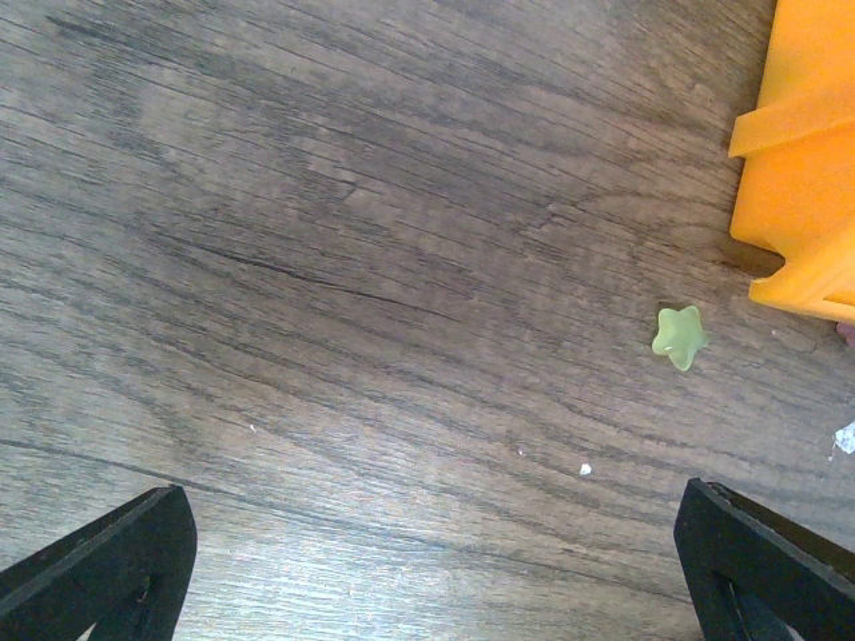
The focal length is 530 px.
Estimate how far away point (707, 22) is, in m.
0.178
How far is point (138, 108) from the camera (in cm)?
12.7
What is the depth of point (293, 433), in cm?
14.2
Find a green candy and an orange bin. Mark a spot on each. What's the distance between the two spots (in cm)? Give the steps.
Green candy: at (681, 337), depth ≈ 17.4 cm
Orange bin: at (794, 212), depth ≈ 15.6 cm
Gap across the image ≈ 4.6 cm
Depth gap = 17.4 − 15.6 = 1.8 cm
Straight-line distance = √(gap across the image² + depth gap²) = √(4.6² + 1.8²) = 4.9 cm
